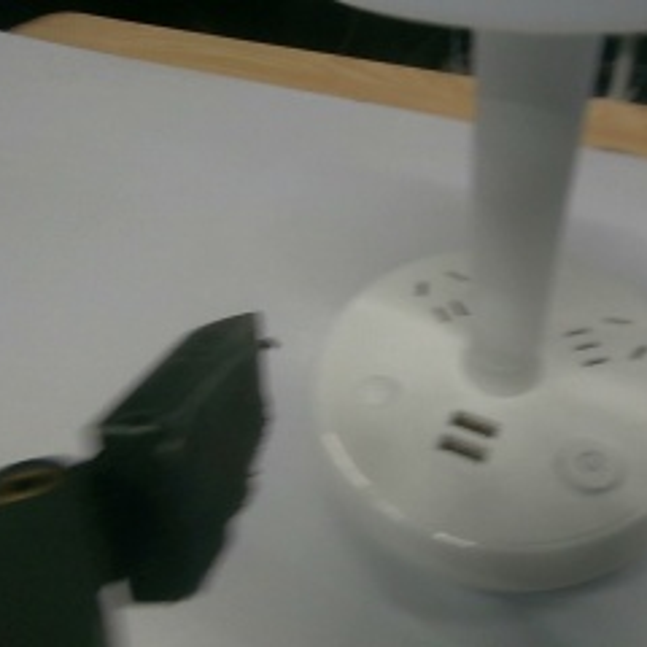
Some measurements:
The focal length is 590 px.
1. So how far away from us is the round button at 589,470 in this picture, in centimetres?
I'd say 15.2 centimetres.
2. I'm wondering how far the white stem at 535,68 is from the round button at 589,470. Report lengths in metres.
Looks like 0.099 metres.
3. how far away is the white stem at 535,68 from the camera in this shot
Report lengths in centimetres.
The depth is 10.6 centimetres.
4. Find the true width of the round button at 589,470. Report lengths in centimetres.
About 1.7 centimetres across.
